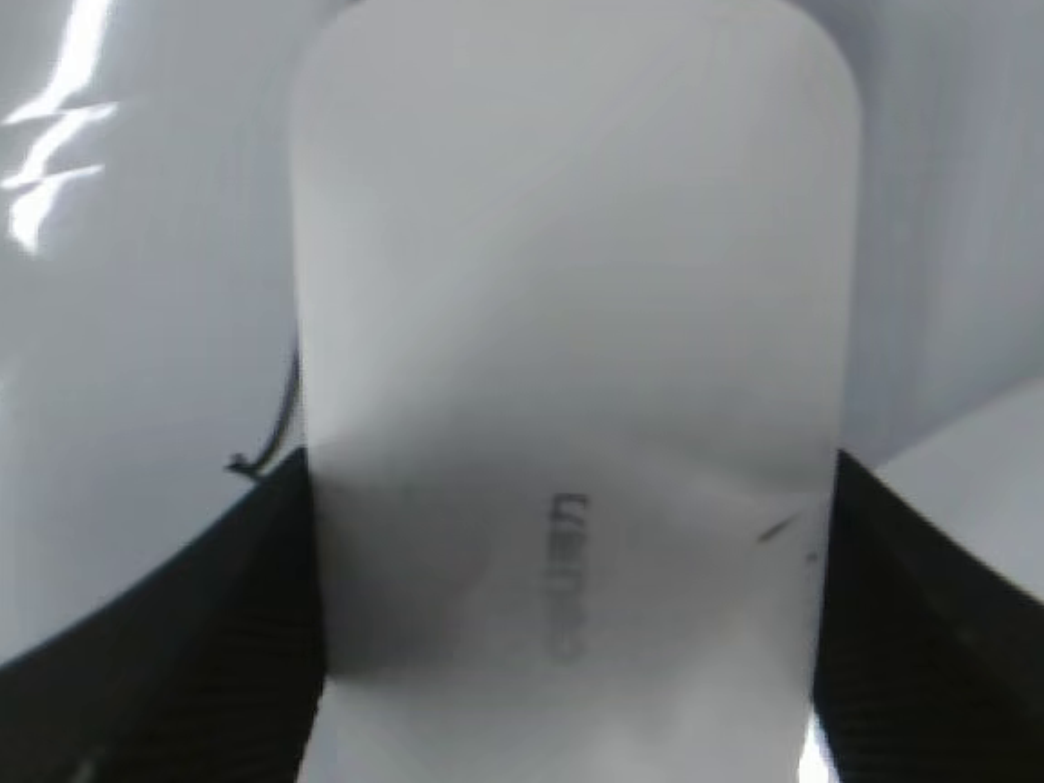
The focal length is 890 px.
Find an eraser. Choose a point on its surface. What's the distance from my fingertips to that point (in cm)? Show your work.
Where the fingertips would meet: pixel (564, 501), depth ≈ 12.1 cm
Eraser: pixel (570, 314), depth ≈ 10.3 cm
Forward = object depth − fingertip depth = 10.3 − 12.1 = -1.8 cm
Right of the fingertips ≈ 0.1 cm
Down from the fingertips ≈ -2.5 cm
Distance = √(forward² + right² + down²) = √((-1.8)² + 0.1² + (-2.5)²) = 3.1 cm
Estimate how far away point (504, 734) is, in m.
0.111
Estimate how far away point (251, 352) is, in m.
0.153
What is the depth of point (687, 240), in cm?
10.0
